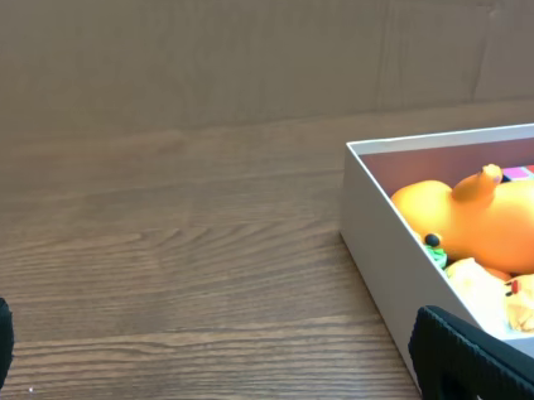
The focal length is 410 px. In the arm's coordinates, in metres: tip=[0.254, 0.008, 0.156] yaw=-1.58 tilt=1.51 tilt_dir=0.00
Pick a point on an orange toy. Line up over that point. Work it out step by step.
Orange toy: at (509, 223)
Spot straight below the gripper: below the picture
Offset right in the picture: about 0.185 m
Offset up in the picture: about 0.149 m
Picture right, in the arm's axes = (cos(yaw), sin(yaw)) = (cos(-1.58), sin(-1.58)) = (-0.009, -1.000)
Picture up, in the arm's axes = (-sin(yaw), cos(yaw)) = (1.000, -0.009)
Move = offset right * picture right + offset up * picture up = 0.185 * (-0.009, -1.000) + 0.149 * (1.000, -0.009) = (0.147, -0.186) m
New position = tip + move = (0.254, 0.008) + (0.147, -0.186) = (0.401, -0.178) m
Distance to move = sqrt(0.147^2 + (-0.186)^2) = 0.237 m
Lined up already (within 0.02 m)? 0.237 >= 0.02, so no
